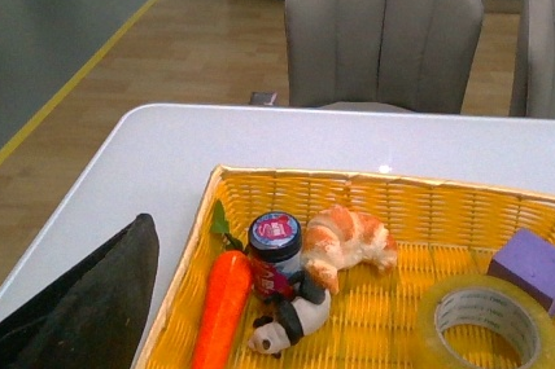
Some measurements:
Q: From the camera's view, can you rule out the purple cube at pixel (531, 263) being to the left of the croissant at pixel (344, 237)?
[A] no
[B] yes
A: B
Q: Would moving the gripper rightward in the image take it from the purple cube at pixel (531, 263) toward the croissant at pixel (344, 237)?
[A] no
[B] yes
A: A
